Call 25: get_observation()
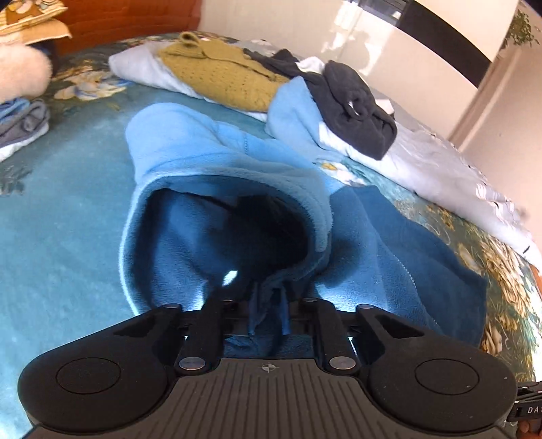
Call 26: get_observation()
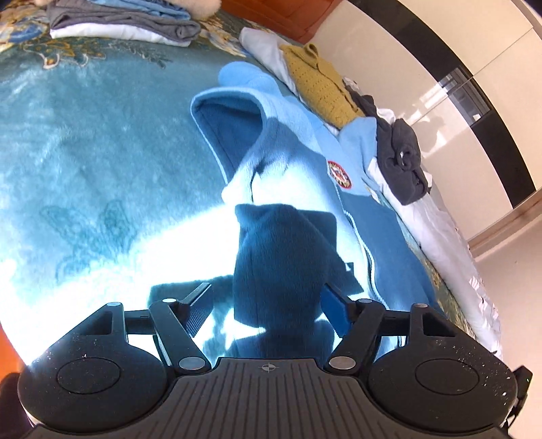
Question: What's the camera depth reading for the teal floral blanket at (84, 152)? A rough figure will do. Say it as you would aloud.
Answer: fifteen centimetres

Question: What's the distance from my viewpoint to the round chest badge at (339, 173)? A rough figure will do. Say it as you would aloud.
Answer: thirty-nine centimetres

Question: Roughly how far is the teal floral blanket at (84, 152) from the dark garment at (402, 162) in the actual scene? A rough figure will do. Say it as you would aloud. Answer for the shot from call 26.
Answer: sixty centimetres

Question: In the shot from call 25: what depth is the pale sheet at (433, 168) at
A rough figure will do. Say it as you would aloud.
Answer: fifty-three centimetres

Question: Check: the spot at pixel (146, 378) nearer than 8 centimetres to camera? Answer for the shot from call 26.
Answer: yes

